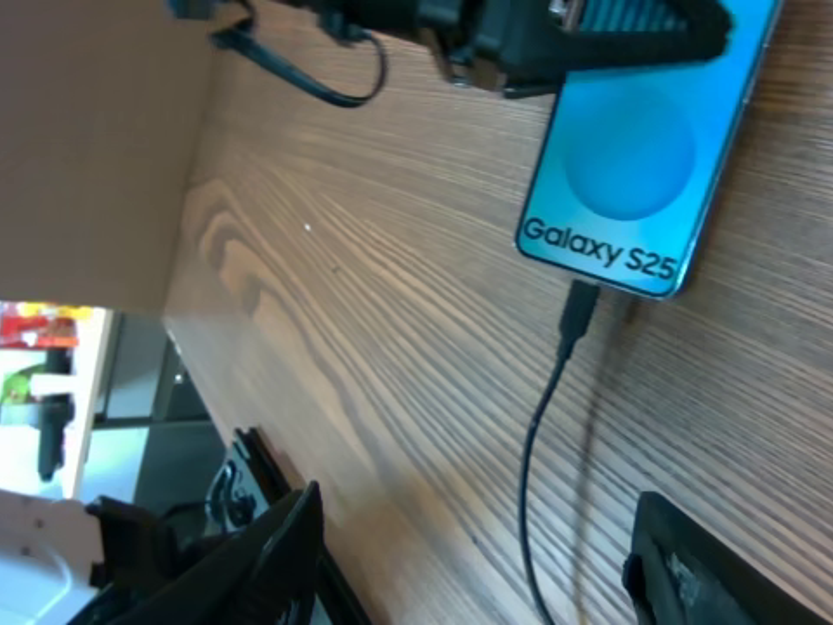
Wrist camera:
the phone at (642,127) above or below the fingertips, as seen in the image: above
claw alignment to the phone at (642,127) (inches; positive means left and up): -2.6, 1.8
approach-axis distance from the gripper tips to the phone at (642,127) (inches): 6.4
